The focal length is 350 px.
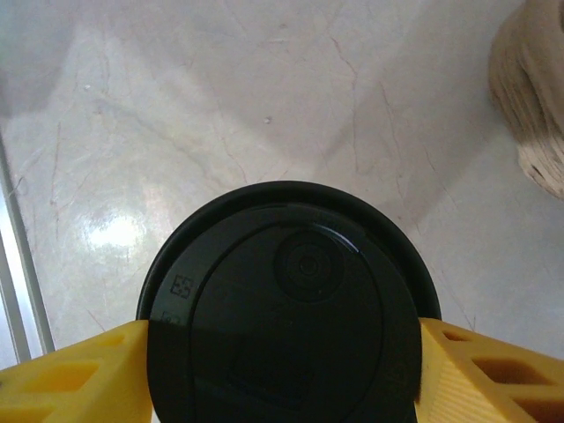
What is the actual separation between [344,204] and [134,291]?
0.558ft

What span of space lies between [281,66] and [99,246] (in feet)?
0.54

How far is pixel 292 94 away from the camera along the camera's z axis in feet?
0.70

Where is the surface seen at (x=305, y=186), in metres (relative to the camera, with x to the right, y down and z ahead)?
(0.008, -0.008, 0.103)

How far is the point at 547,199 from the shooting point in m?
0.20

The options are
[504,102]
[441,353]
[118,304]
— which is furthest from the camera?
[118,304]

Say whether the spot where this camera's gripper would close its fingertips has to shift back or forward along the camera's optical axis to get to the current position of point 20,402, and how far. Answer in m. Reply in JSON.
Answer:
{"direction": "back", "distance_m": 0.035}

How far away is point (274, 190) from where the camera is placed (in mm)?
102

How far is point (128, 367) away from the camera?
0.243 feet

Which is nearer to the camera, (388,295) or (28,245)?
(388,295)

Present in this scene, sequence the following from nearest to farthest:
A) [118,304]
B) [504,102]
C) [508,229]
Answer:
[504,102] → [508,229] → [118,304]

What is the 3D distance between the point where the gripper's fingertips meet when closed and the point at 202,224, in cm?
4.0

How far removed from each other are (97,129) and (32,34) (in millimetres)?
82

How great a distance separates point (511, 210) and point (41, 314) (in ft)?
0.98

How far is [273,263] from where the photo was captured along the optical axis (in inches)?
3.46

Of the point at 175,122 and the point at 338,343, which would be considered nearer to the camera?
the point at 338,343

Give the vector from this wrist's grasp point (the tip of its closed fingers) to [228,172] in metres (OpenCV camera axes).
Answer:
(-0.032, -0.060, 0.124)

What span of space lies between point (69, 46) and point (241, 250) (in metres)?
0.23

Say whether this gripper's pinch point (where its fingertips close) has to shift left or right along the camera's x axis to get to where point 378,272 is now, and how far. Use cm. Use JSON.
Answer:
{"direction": "right", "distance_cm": 2.4}

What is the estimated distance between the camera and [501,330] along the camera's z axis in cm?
19.8

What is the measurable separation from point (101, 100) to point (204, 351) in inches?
8.03

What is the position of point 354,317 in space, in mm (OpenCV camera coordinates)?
(19, 26, 85)

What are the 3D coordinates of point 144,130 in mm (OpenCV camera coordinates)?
(-86, -53, 223)

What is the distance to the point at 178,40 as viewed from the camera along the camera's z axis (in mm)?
223

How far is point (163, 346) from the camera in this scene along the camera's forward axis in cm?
8.4

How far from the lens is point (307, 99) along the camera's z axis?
0.701ft
